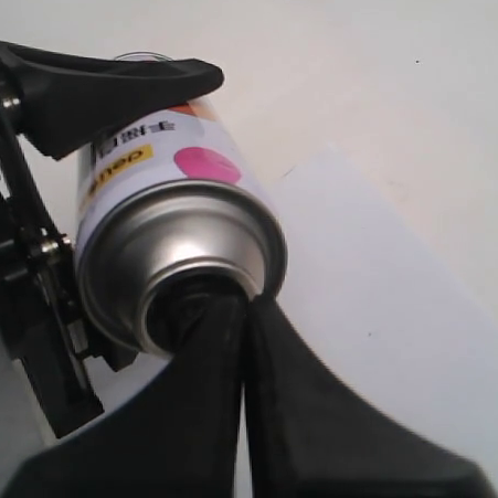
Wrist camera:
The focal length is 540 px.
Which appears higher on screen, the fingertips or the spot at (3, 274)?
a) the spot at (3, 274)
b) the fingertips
a
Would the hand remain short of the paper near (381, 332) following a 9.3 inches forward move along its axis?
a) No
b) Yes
a
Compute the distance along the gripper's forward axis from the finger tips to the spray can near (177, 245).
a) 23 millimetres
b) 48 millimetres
a
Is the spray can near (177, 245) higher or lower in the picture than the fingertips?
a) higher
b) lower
a
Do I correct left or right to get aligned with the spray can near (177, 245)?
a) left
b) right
a
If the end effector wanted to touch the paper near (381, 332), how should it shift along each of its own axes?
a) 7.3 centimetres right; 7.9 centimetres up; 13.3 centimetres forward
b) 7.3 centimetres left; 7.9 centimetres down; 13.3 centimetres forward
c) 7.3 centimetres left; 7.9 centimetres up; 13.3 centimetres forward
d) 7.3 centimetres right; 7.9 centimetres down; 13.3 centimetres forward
d
